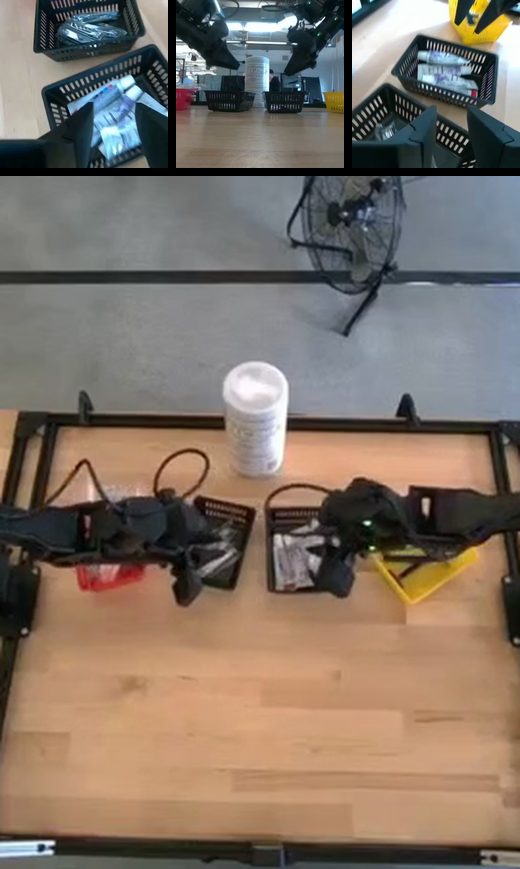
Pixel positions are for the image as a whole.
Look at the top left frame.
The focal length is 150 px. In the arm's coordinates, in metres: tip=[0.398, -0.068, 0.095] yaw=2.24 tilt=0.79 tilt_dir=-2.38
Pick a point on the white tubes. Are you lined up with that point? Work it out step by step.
White tubes: pixel (133, 95)
Where the gripper would land, going straight down: (117, 127)
Error right in the image ~ 0.023 m
Error up in the image ~ 0.040 m
Image right, in the arm's axes = (cos(yaw), sin(yaw)) = (cos(2.24), sin(2.24)) = (-0.620, 0.784)
Image up, in the arm's axes = (-sin(yaw), cos(yaw)) = (-0.784, -0.620)
Move = error right * image right + error up * image up = 0.023 * (-0.620, 0.784) + 0.040 * (-0.784, -0.620) = (-0.046, -0.007) m
Goal = tip + move = (0.398, -0.068) + (-0.046, -0.007) = (0.352, -0.075) m
Distance to move = sqrt((-0.046)**2 + (-0.007)**2) = 0.047 m
Lined up (within 0.02 m)? 0.047 >= 0.02, so no
